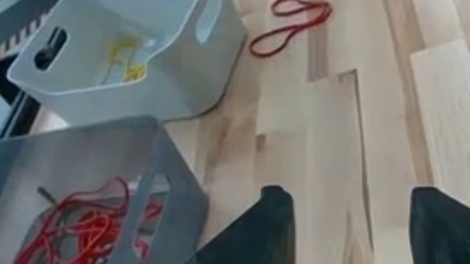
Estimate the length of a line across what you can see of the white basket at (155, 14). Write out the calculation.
Actual size ≈ 22.1 cm
Edges: (13, 80), (243, 24)
Apparent size = √((243 − 13)² + (80 − 24)²) = 237 px
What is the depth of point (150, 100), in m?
0.479
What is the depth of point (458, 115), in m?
0.383
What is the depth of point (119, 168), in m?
0.435
